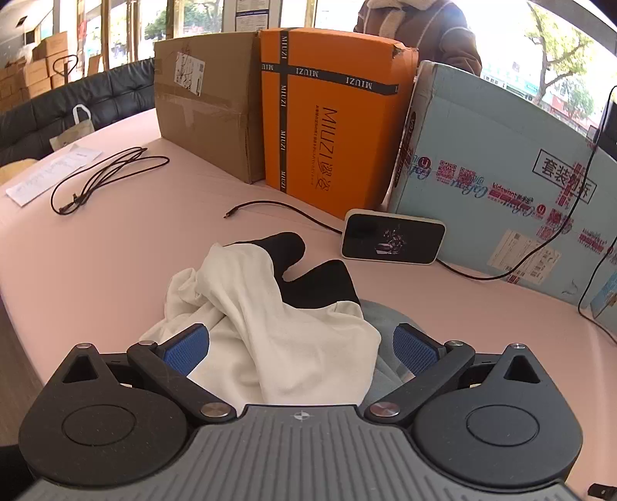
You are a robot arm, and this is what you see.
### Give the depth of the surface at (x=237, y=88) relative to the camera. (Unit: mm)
Approximately 413 millimeters

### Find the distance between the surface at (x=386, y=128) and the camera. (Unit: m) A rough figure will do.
Approximately 0.34 meters

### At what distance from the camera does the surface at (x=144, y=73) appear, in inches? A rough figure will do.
Approximately 59 inches

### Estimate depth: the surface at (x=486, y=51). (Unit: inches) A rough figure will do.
Approximately 80 inches

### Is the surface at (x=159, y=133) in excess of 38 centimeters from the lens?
Yes

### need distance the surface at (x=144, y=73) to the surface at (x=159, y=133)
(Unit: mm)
Approximately 1390 millimeters

